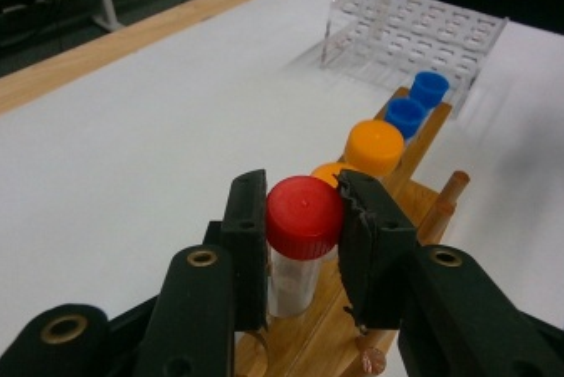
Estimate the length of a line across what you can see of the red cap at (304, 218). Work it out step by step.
Actual size ~ 2.1 cm
Edges: (304, 176), (304, 258)
Size in the image = 258 - 176 = 82 px
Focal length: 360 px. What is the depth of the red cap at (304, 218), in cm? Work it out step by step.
Depth = focal length * actual size / size in the image = 360 * 2.1 / 82 = 9.2 cm
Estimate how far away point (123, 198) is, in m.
0.274
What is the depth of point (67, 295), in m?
0.221
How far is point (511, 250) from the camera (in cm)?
25.6
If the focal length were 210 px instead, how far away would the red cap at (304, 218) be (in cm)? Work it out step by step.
Depth = focal length * actual size / size in the image = 210 * 2.1 / 82 = 5.4 cm
